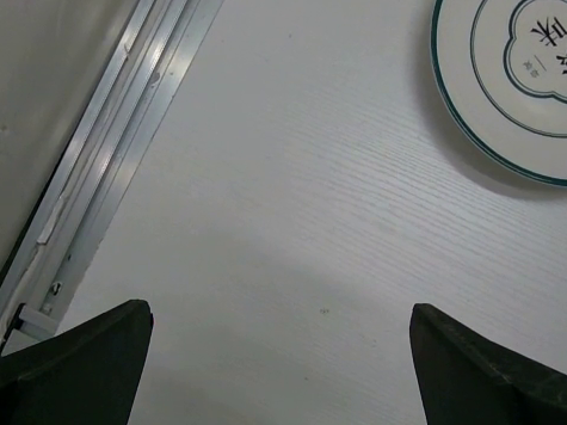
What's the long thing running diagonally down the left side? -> It's a silver metal track or frame with parallel grooves, like a sliding window rail.
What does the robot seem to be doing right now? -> It may be about to reach for something, but the gripper is empty and the task isn't clear from this one frame.
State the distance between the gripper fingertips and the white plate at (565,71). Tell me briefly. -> The distance from the fingertips to the white plate at (565,71) is 0.263 m.
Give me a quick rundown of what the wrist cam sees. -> A pale, faintly grained surface fills most of the view, with a metal track running along the left side. A white plate with dark green rim lines and dark characters is partly cut off at the top right. Two black gripper fingers show at the bottom corners with nothing between them.
